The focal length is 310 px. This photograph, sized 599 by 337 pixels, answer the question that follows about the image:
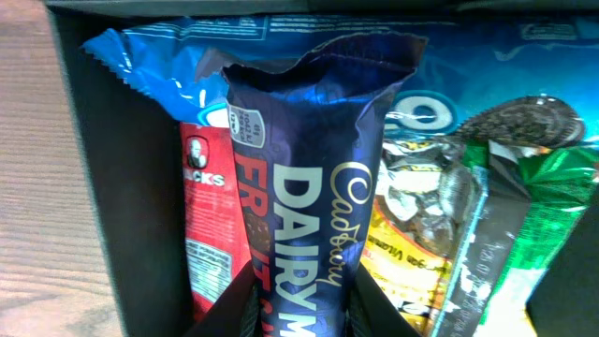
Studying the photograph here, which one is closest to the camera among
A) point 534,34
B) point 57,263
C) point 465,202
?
point 534,34

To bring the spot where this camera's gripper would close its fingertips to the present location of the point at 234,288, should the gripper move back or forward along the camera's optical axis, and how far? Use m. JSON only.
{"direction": "back", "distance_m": 0.022}

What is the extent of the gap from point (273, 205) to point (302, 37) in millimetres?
54

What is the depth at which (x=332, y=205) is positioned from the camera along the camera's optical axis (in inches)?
2.52

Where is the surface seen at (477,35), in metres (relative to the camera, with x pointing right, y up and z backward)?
(0.050, 0.038, -0.085)

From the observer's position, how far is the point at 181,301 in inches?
6.65

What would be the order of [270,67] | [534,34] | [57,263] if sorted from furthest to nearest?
[57,263], [534,34], [270,67]

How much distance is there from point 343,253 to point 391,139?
54mm

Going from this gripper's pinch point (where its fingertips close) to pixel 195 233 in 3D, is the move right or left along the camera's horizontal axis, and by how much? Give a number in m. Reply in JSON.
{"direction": "left", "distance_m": 0.052}

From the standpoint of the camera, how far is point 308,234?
0.066 meters

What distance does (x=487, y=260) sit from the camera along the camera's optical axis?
10.1 centimetres

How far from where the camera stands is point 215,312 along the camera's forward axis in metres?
0.062

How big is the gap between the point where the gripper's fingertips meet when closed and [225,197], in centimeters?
6.1

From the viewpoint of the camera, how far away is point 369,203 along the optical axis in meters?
0.066

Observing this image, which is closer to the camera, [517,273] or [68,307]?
[517,273]

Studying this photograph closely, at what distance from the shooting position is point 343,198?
64mm

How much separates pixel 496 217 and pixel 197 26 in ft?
0.370

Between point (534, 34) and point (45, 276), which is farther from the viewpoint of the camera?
point (45, 276)

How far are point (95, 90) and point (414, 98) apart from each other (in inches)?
4.26

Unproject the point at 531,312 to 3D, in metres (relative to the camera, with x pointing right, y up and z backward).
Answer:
(0.118, -0.074, -0.154)

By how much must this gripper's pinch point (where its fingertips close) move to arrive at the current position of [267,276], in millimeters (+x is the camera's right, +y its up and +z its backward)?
(-7, 8, 22)

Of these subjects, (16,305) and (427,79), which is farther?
(16,305)

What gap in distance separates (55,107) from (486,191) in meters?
0.228

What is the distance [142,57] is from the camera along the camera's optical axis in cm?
10.1

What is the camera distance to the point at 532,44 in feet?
0.271

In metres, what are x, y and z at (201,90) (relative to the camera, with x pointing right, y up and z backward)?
(-0.034, 0.027, -0.104)
